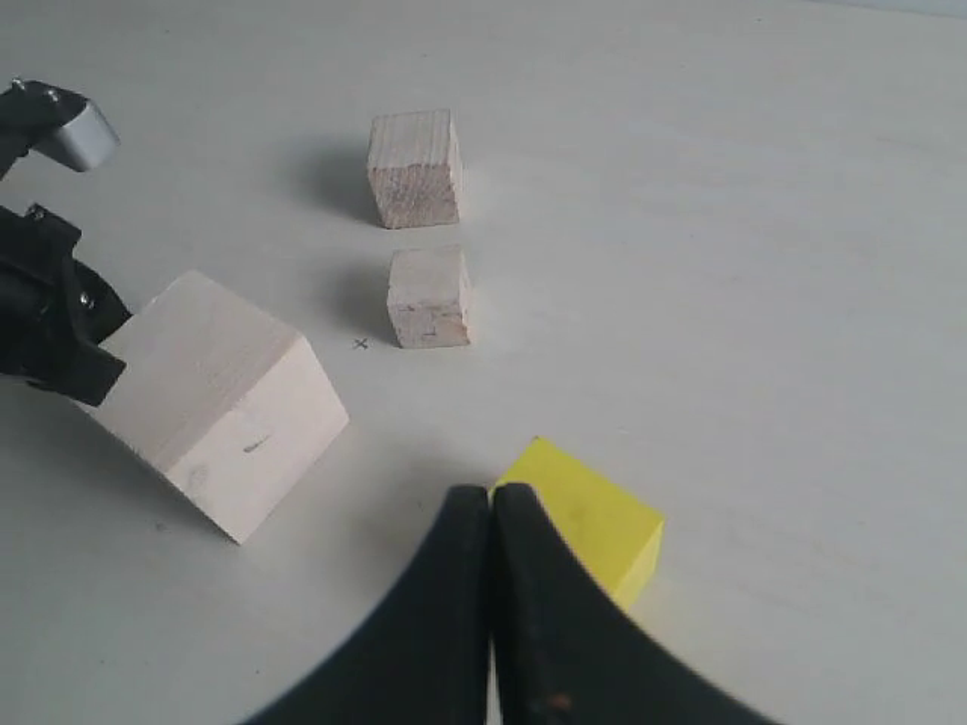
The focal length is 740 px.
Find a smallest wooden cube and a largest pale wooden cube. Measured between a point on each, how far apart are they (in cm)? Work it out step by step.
Smallest wooden cube: pixel (429, 298), depth ≈ 38.6 cm
Largest pale wooden cube: pixel (219, 401), depth ≈ 31.3 cm
Gap across the image ≈ 9.5 cm
Depth gap = 38.6 - 31.3 = 7.3 cm
Distance = √(gap across the image² + depth gap²) = √(9.5² + 7.3²) = 12.0 cm
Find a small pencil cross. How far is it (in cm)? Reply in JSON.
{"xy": [360, 343], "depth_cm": 42.3}
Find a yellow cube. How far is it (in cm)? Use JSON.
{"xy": [597, 518], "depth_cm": 28.1}
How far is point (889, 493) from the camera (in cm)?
33.4
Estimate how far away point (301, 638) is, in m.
0.334
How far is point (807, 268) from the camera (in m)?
0.409
